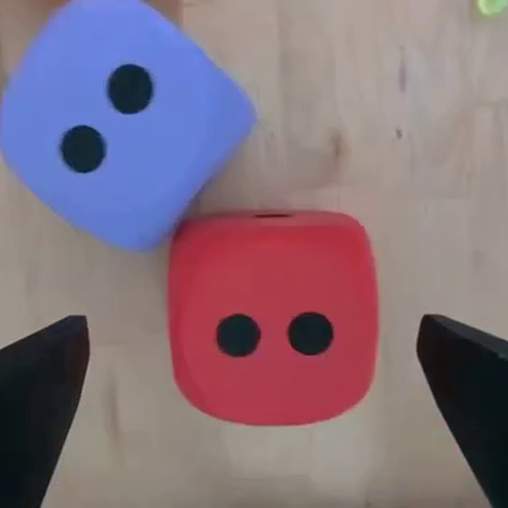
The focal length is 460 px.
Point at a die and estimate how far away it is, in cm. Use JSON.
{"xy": [126, 115], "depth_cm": 15.9}
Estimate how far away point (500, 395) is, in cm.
8.0
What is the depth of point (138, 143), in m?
0.162
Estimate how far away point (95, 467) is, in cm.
28.2
